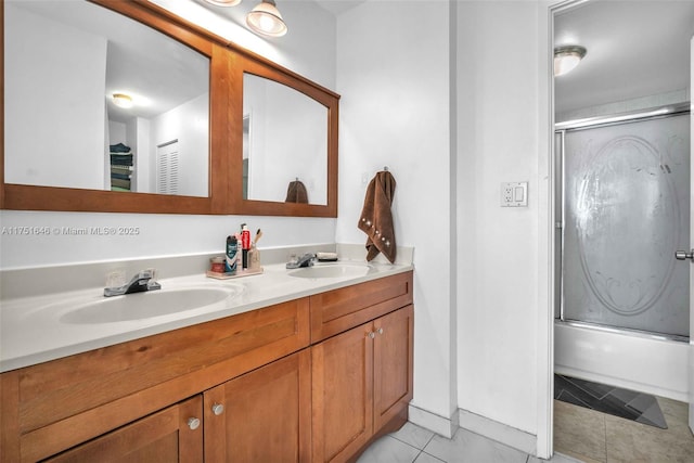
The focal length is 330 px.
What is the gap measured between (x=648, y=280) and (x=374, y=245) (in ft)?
7.17

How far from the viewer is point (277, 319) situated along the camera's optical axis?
1043 millimetres

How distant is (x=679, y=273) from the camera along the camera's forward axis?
233 centimetres

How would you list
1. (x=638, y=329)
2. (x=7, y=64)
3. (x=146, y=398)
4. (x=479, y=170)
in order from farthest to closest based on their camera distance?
(x=638, y=329) → (x=479, y=170) → (x=7, y=64) → (x=146, y=398)

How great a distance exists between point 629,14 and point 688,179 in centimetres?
126

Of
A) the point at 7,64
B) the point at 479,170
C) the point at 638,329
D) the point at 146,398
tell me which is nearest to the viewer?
the point at 146,398

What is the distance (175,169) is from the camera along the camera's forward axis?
136 centimetres

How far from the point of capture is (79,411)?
65cm

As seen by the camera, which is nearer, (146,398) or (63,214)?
(146,398)

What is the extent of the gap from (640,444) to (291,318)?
1821 millimetres

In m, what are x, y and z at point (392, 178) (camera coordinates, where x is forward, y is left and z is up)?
(1.82, -0.25, 0.30)

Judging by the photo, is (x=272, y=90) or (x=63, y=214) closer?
(x=63, y=214)

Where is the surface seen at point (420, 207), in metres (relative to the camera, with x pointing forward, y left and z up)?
(1.75, -0.39, 0.13)

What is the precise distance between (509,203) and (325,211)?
1025 millimetres

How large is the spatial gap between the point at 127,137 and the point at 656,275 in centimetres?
339

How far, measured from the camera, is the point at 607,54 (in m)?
2.23

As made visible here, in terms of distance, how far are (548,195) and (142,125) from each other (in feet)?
5.75

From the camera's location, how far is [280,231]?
1812 mm

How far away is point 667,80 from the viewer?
253 centimetres

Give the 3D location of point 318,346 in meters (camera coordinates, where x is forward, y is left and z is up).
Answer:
(1.20, 0.11, -0.42)

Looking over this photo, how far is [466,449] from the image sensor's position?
61.0 inches

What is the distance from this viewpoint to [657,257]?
238 cm
